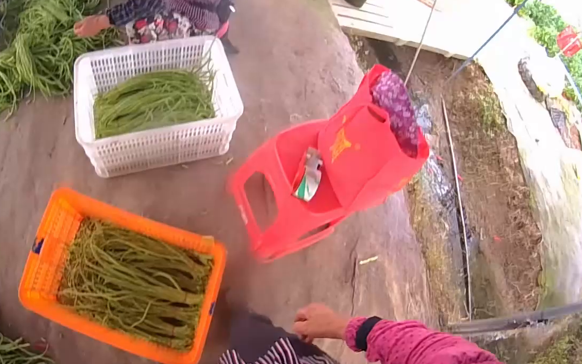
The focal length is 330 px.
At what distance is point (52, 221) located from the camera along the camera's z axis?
83.9 centimetres

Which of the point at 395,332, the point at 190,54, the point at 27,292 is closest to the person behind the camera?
the point at 395,332

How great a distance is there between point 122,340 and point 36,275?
0.358 m

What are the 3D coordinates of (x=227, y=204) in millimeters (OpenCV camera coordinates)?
(-258, 92, 1322)

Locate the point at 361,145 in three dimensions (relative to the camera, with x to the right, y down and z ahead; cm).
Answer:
(17.6, -8.9, 79.9)

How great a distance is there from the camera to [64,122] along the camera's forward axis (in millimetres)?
1237

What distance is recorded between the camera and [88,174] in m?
1.195

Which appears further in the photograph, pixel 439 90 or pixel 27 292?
pixel 439 90

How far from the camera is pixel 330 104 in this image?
67.28 inches

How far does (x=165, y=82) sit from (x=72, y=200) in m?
0.632

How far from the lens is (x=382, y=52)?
2814mm

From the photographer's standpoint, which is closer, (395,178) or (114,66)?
(395,178)

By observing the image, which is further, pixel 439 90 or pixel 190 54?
pixel 439 90

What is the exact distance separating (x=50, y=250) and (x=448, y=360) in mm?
1120

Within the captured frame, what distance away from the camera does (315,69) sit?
1.759 meters

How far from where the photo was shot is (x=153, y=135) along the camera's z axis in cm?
109.8

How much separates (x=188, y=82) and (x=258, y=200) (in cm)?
60.1

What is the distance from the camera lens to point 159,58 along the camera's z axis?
4.014 ft

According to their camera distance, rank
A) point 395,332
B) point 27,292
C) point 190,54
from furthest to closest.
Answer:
point 190,54 > point 27,292 > point 395,332

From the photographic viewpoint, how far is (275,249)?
1.196 metres

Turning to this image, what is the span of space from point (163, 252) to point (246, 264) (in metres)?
0.349

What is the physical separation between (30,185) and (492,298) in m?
3.375

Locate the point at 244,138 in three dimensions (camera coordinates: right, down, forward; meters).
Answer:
(-0.205, -0.192, 1.435)
